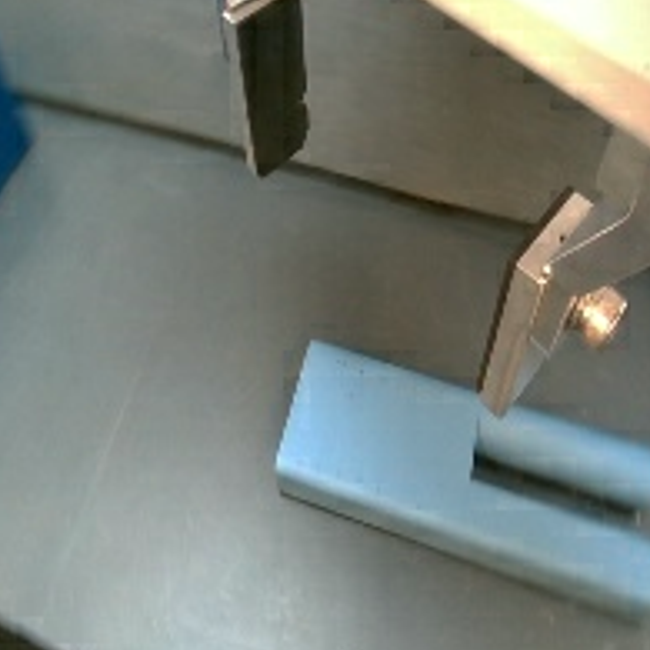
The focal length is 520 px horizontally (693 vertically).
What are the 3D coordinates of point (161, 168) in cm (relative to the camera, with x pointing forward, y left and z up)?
(30.5, 9.3, 6.7)

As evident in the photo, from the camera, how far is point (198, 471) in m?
0.222

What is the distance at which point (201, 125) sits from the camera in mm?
303

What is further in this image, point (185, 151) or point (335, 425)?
point (185, 151)

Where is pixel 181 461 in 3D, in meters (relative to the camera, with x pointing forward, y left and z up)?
(0.225, 0.061, -0.044)

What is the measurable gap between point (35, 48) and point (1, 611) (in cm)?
24.1

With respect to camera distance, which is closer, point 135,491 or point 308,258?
point 135,491

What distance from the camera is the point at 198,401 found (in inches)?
9.35

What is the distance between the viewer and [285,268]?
271 millimetres

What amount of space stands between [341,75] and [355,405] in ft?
0.466

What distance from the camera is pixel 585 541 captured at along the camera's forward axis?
186 mm

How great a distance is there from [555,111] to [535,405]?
11.4 centimetres

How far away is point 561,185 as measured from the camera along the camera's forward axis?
0.871 ft

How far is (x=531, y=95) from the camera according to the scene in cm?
26.1

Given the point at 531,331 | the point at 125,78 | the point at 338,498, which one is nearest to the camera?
the point at 531,331

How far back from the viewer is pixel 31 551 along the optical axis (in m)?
0.209

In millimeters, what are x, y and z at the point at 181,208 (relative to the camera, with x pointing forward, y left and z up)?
(291, 78, 48)

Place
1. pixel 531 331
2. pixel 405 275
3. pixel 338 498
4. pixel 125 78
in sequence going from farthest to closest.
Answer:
pixel 125 78
pixel 405 275
pixel 338 498
pixel 531 331

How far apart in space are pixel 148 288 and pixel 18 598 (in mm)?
117

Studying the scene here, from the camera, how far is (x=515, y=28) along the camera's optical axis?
77mm

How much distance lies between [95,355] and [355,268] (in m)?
0.129

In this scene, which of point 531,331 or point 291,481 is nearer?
point 531,331

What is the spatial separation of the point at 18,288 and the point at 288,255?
13.5 cm
